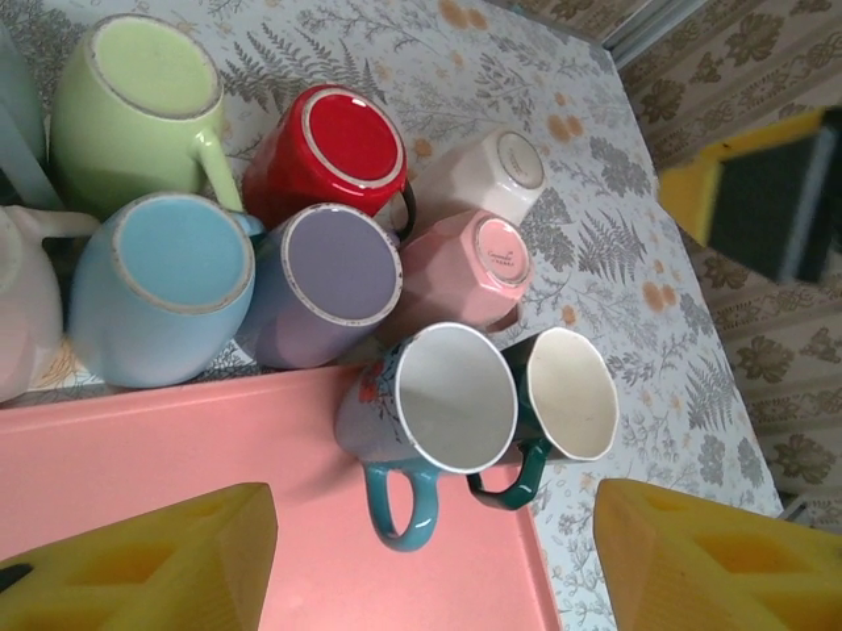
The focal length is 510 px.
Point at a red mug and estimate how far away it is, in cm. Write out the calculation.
Location: (334, 150)
Edges: (255, 153), (405, 165)
Apparent span = sqrt((405 - 255)^2 + (165 - 153)^2) = 150 px
Actual span: about 9.8 cm
Distance = focal length * actual span / apparent span = 510 * 9.8 / 150 = 33.3 cm
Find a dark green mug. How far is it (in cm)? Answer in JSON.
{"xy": [569, 413], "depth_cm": 35.2}
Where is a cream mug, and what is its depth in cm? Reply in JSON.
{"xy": [30, 305], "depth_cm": 19.4}
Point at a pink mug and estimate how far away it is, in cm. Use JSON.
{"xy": [469, 266], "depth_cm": 30.9}
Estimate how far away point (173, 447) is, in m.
0.28
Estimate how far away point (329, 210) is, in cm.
28.7
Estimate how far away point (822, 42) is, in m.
0.64
